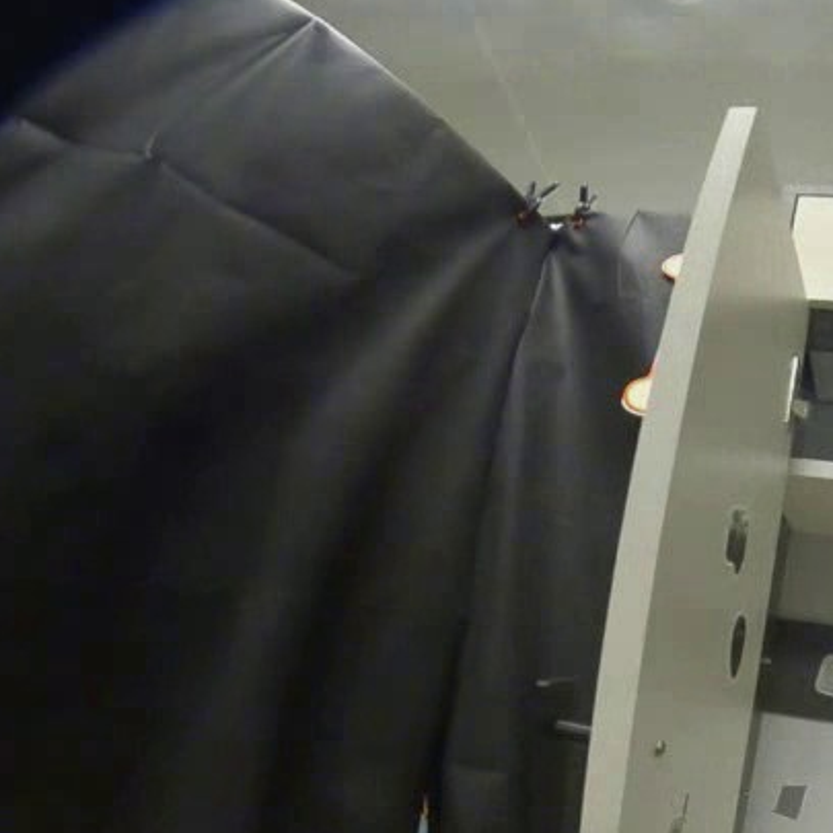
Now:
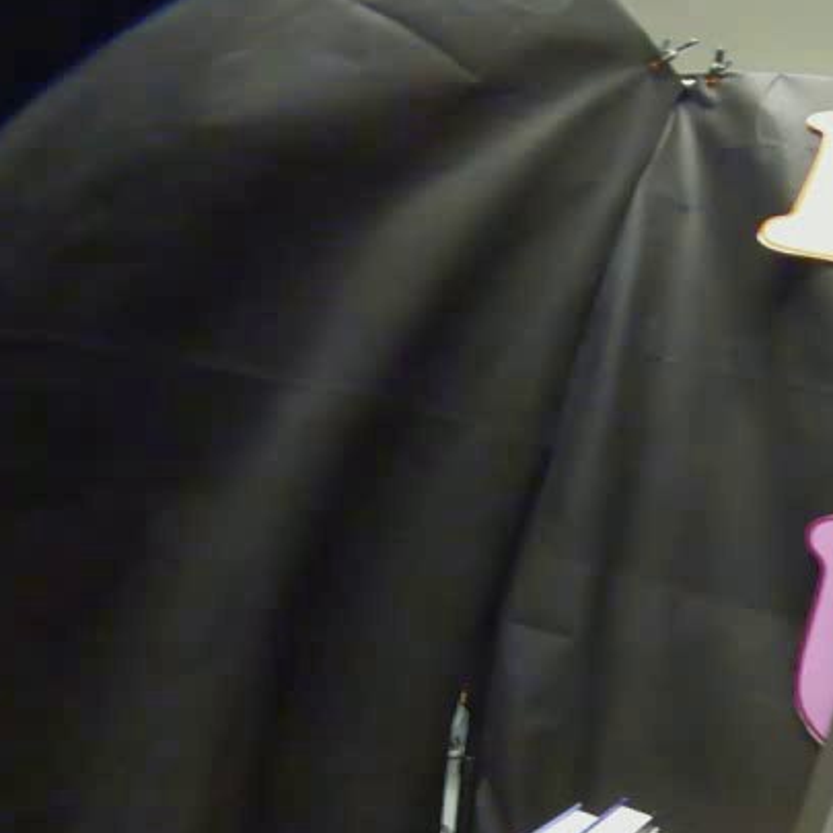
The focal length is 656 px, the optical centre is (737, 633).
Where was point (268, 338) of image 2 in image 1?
[222, 563]
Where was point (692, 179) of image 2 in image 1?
[565, 338]
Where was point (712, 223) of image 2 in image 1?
[585, 385]
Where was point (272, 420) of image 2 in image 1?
[237, 630]
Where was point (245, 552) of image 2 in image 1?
[234, 736]
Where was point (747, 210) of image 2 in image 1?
[613, 372]
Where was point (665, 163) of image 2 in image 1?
[540, 323]
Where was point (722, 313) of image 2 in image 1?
[600, 475]
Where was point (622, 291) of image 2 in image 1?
[512, 462]
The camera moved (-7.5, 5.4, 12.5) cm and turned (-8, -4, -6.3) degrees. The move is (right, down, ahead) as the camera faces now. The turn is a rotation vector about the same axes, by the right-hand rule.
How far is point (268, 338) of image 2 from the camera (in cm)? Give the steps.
Match in image 1: (222, 563)
Lens distortion: too large to triangulate
Depth: about 32.4 cm
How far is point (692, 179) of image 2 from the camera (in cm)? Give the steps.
Match in image 1: (565, 338)
Lens distortion: too large to triangulate
Depth: about 66.5 cm
